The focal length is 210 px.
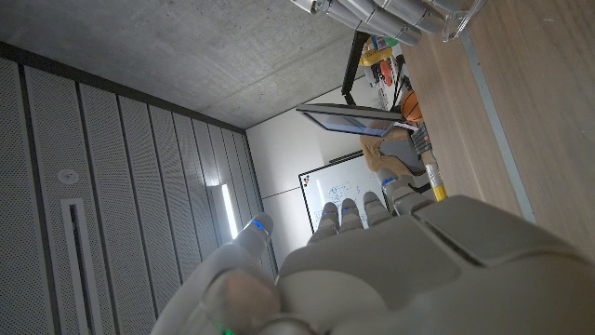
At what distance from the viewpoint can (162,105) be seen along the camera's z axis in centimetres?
169.2

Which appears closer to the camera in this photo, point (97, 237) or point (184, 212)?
point (97, 237)

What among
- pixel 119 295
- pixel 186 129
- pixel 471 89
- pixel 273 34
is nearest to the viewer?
pixel 471 89

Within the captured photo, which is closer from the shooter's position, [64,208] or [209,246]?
[64,208]

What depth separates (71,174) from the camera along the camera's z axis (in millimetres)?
1069

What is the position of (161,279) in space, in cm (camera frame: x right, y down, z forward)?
(-89.9, 61.2, 135.0)

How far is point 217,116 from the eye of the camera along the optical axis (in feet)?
7.43

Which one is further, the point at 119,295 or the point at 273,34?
the point at 273,34

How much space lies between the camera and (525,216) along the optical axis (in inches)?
9.68

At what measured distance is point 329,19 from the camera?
138.8cm

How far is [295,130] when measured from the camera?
8.469 feet

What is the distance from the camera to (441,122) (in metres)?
0.41

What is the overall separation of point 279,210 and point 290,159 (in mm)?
619

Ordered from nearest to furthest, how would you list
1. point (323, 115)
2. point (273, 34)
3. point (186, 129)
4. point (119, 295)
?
point (323, 115), point (119, 295), point (273, 34), point (186, 129)

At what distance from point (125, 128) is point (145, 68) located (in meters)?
0.39

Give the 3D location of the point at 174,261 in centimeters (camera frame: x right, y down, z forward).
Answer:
(-88.1, 54.8, 146.2)

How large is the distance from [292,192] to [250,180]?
55.3 cm

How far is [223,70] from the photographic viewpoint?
1.58 m

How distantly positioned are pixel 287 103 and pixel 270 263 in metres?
1.79

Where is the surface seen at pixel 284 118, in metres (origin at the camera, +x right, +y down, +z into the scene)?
(-0.184, -0.696, 2.635)

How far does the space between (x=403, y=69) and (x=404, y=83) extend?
0.04m

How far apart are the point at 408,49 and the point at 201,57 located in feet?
4.53

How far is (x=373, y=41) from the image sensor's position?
1.21m
